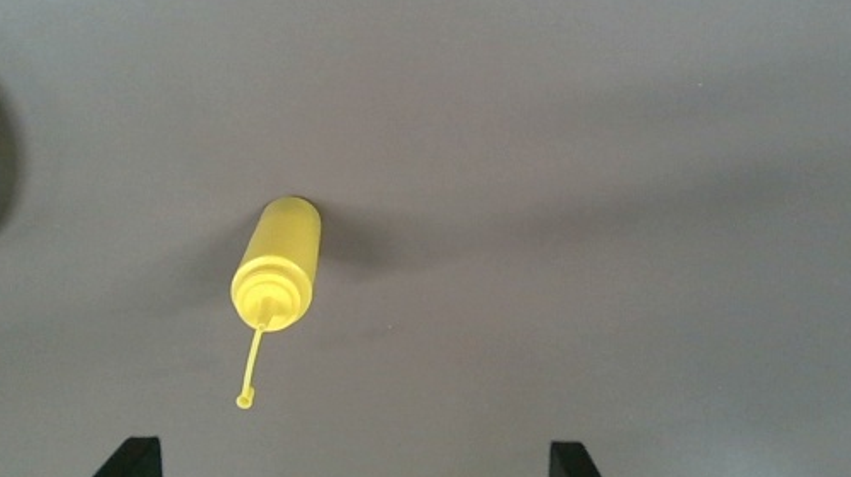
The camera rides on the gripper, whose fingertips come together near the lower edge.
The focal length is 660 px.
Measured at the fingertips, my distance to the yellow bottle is 22.4 cm.
